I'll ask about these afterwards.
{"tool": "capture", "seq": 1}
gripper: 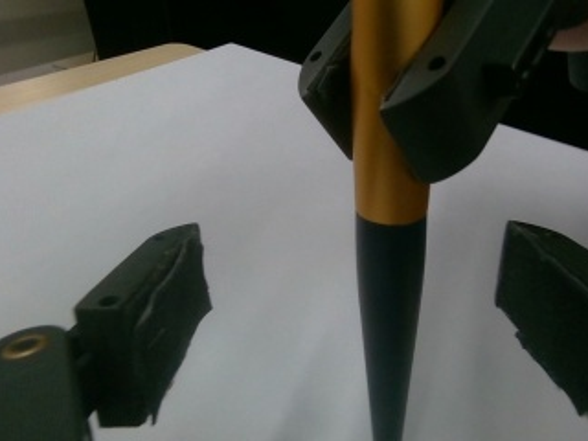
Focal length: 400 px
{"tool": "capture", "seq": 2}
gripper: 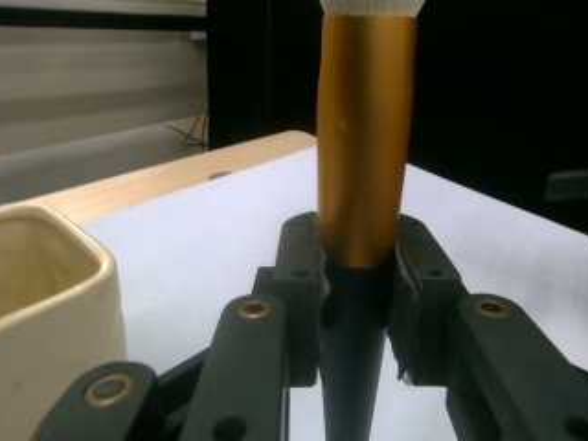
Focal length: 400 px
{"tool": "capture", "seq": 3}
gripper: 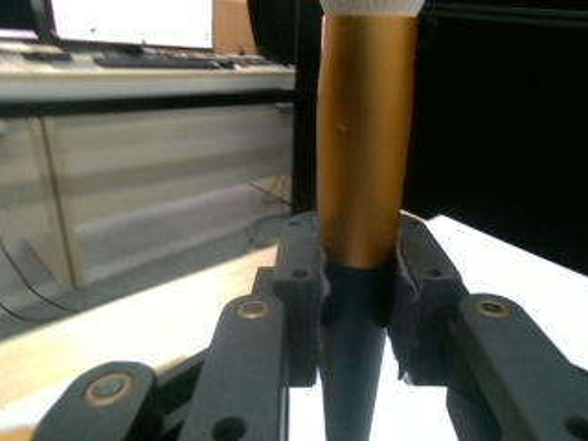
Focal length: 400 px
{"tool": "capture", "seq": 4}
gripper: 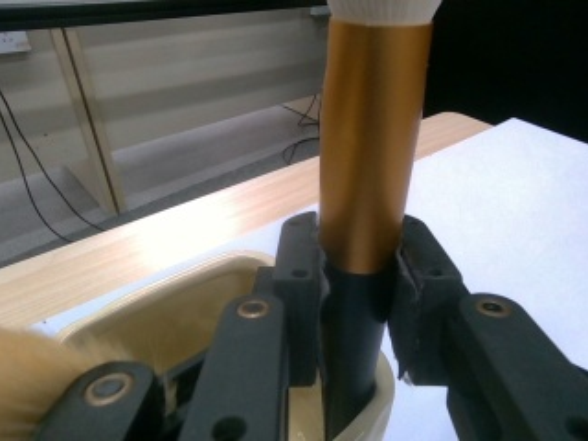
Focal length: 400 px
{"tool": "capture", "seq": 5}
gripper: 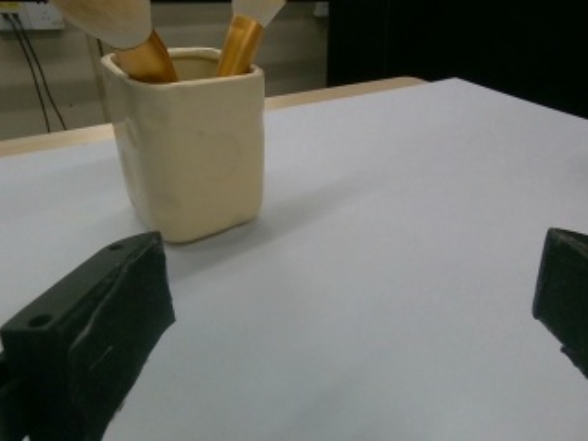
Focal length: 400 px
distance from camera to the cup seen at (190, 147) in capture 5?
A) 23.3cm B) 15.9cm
A

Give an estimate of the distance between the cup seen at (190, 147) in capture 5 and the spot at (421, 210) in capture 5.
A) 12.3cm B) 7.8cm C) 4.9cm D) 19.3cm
D

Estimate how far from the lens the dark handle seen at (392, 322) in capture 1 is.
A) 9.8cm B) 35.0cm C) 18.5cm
A

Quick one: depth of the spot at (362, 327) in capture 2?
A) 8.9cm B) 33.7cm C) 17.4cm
A

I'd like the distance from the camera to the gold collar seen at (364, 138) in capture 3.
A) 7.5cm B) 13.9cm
A

